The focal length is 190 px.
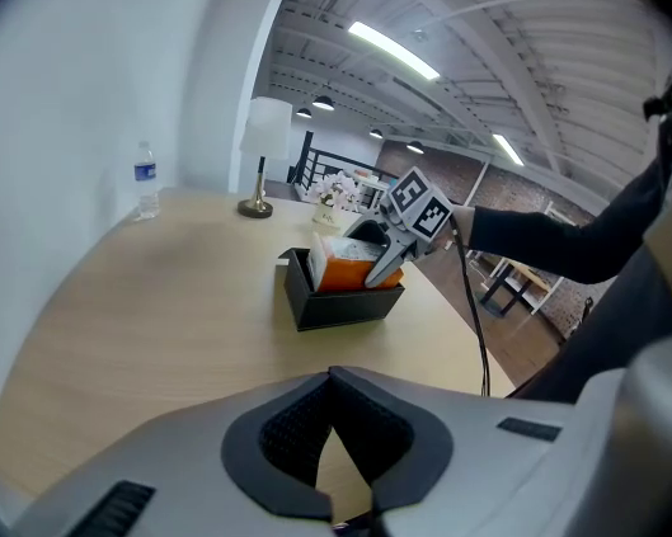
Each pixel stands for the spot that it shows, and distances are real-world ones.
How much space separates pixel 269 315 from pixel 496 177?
20.627 ft

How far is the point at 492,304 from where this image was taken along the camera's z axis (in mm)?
2781

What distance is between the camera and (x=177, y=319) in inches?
9.81

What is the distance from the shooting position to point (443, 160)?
16.827 feet

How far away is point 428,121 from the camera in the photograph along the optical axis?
4.229 m

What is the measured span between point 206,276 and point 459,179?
21.343 ft

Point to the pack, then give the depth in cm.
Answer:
(343, 263), 28.5 cm

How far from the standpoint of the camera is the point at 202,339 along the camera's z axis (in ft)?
0.796

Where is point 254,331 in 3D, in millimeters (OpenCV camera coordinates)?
(-132, 104, 288)

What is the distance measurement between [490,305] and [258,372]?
3712 mm

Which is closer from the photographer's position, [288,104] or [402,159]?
[288,104]

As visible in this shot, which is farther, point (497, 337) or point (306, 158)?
point (306, 158)

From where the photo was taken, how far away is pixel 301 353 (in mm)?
286

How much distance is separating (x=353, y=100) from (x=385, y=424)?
21.926ft

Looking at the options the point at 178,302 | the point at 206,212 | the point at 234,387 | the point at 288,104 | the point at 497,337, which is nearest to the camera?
the point at 234,387

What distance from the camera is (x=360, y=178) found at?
9.538 feet

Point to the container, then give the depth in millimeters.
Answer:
(330, 307), 308 millimeters

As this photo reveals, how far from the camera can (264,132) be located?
1.575 feet

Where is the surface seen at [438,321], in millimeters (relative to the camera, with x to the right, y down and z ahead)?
(271, 139, 463)
